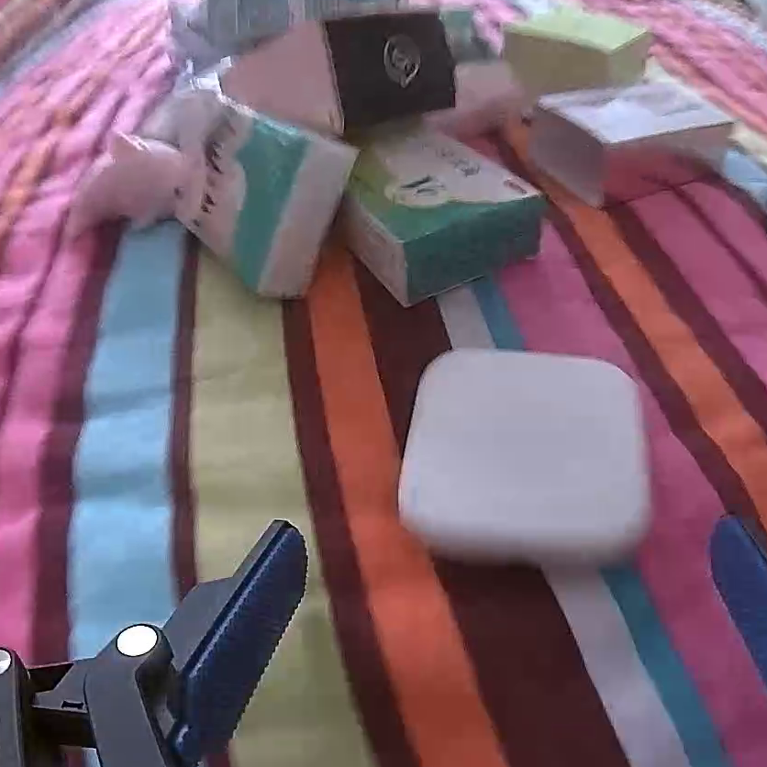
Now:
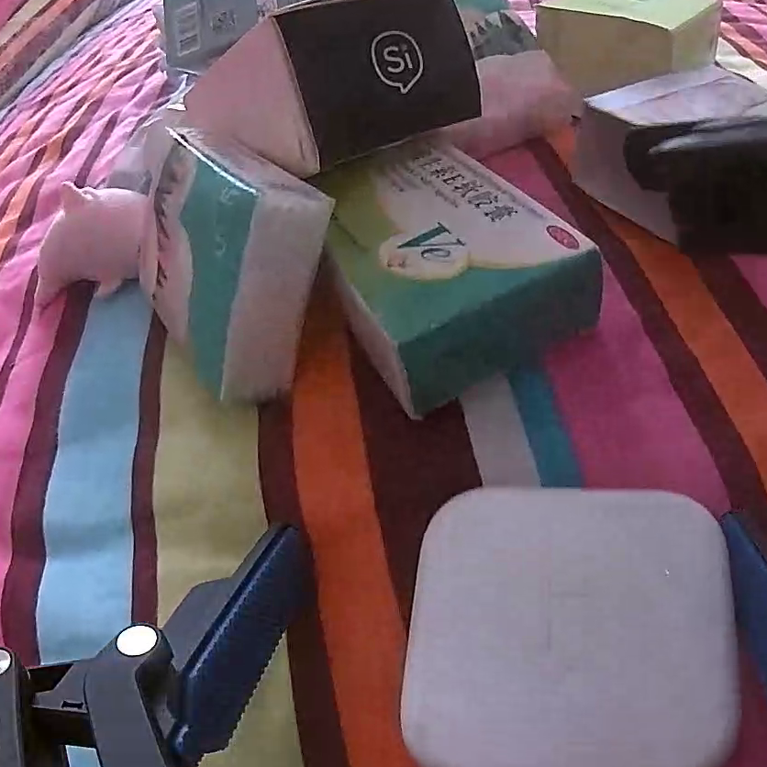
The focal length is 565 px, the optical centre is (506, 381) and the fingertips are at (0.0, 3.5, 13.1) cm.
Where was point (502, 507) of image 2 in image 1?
[477, 362]
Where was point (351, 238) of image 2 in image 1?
[362, 182]
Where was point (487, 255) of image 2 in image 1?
[463, 195]
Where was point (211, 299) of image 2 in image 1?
[259, 218]
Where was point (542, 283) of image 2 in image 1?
[501, 213]
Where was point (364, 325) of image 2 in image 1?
[371, 240]
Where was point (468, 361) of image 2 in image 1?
[445, 265]
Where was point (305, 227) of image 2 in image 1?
[338, 167]
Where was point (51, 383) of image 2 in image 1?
[90, 294]
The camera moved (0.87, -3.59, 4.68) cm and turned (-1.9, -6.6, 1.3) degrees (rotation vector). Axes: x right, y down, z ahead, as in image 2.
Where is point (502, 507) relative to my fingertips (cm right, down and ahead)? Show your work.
Same point in image 1: (477, 362)
Lens distortion: small
With the camera's turn undone = (477, 362) rotated by (1.9, 6.6, -1.3) degrees = (542, 343)
Parallax in y = 343 - 507 = -164 px
Pixels from centre = 343 - 381 = -38 px
Depth = (focal length * move down - pixels from centre * move ahead) / parallax = (565 * (-3.59) - (-38) * 4.68) / (-164) = (-2028.35 - (-177.84)) / (-164) = -1850.51 / (-164) = 11.3 cm
Right of the camera = (x - centre x) * depth / focal length = (502 - 506) * 11.3 / 565 = -0.1 cm
Down from the camera = (y - centre y) * depth / focal length = (507 - 381) * 11.3 / 565 = 2.5 cm
Offset = (right, down, depth) - fingertips = (-0.1, 2.5, 11.3) - (0.0, 3.5, 13.1) = (-0.1, -1.0, -1.8) cm
Is that point where the fingertips would close? maybe
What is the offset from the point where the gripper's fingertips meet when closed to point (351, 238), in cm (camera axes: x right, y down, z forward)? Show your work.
Same point in image 1: (362, 182)
Lens distortion: too large to triangulate
Depth: about 12.9 cm
Right of the camera: about -3.7 cm
Down from the camera: about -3.4 cm
Offset = (right, down, depth) - fingertips = (-3.7, -3.4, 12.9) - (0.0, 3.5, 13.1) = (-3.7, -6.9, -0.2) cm
Is that point where the fingertips would close? no
